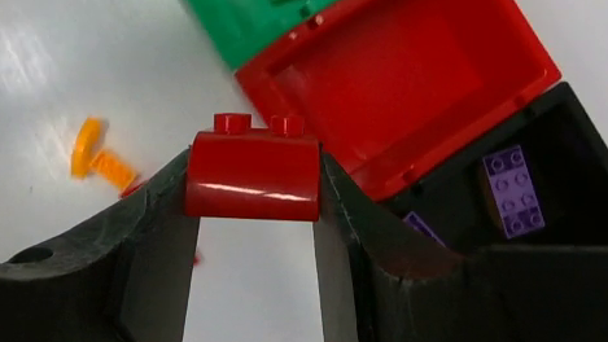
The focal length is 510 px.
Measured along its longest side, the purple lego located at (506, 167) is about 0.06 m.
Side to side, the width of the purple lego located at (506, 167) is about 0.03 m.
